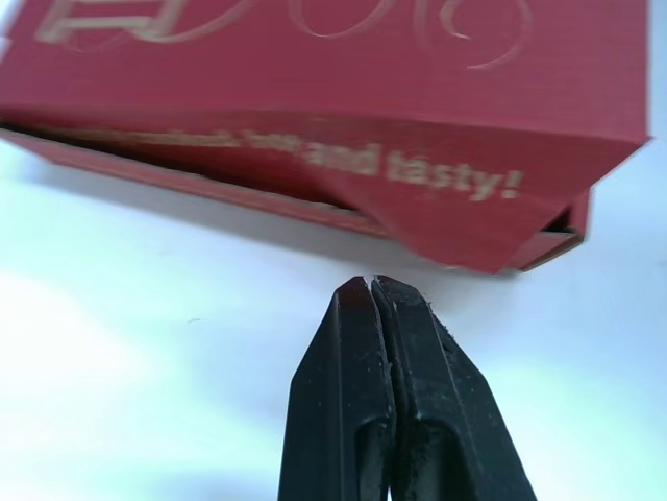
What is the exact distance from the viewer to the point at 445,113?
0.092 metres

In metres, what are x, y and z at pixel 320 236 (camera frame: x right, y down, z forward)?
(-0.006, -0.006, 0.174)

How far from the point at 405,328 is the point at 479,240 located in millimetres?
62

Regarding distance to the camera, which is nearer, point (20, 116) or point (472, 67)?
point (472, 67)

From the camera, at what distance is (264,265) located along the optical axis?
17.2cm

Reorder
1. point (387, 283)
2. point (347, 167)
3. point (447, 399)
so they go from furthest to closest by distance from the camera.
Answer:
point (347, 167)
point (387, 283)
point (447, 399)

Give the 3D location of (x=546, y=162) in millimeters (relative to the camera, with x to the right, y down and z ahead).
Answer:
(47, -20, 90)

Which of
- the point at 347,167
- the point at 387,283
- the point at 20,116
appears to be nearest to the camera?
the point at 387,283

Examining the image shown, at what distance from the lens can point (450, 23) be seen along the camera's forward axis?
0.099m

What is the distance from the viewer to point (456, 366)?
0.218 ft

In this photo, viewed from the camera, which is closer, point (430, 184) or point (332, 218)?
point (430, 184)

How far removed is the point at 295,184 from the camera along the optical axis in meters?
0.138

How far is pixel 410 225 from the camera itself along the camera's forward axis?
125 mm

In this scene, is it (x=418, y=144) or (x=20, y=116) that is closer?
(x=418, y=144)

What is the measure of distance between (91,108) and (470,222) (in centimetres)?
12.6

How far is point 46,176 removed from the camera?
190mm

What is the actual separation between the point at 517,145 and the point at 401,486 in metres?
0.071

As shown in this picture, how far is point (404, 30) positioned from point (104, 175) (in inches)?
5.95

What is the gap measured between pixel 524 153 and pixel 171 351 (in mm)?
144

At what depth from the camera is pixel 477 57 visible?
9.4cm

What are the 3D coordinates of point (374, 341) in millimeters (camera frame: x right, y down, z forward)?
(7, 15, 69)

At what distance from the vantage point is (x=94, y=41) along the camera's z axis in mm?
139

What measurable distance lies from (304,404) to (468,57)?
84 mm
